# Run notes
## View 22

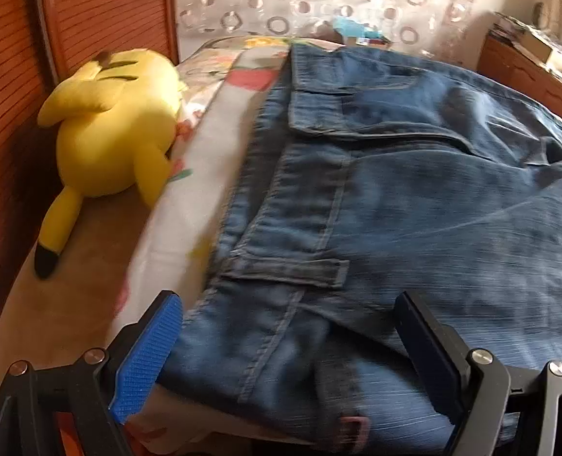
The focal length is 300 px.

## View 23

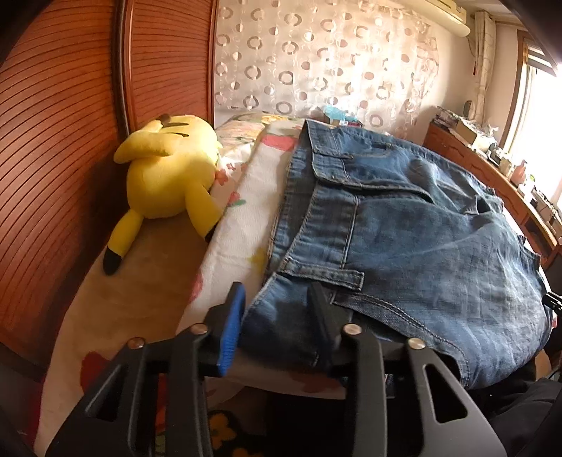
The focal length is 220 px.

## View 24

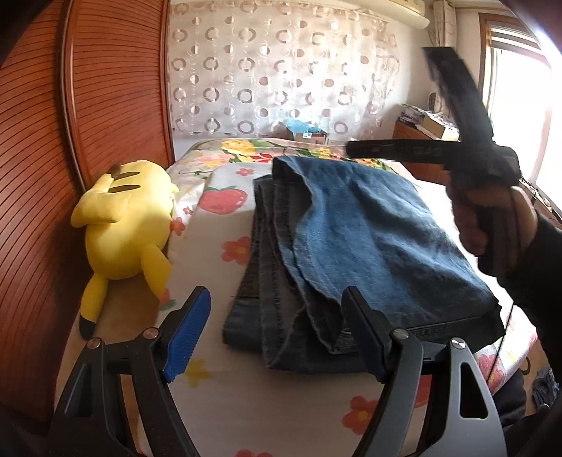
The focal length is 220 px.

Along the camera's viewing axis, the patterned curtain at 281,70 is 154.4 centimeters out.
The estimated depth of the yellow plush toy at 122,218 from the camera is 35.9 centimeters.
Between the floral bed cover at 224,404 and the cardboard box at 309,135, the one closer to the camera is the floral bed cover.
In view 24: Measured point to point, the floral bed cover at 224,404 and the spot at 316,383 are 7.1 centimeters apart.
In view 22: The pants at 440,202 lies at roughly 16.1 centimeters from the camera.
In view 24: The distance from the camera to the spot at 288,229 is 20.1 centimeters.
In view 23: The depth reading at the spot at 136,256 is 39.9 centimeters.
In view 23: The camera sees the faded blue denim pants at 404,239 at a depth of 16.4 centimeters.
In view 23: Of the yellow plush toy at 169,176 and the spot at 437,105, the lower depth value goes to the yellow plush toy at 169,176.
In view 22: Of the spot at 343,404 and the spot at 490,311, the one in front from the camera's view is the spot at 343,404.
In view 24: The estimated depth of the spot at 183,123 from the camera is 177.3 centimeters.
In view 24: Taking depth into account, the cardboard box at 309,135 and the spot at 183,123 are 121.6 centimeters apart.
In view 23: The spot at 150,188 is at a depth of 38.5 centimeters.
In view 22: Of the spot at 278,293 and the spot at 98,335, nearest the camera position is the spot at 278,293.
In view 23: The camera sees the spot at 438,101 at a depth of 146.4 centimeters.
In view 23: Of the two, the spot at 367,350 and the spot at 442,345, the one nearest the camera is the spot at 367,350.
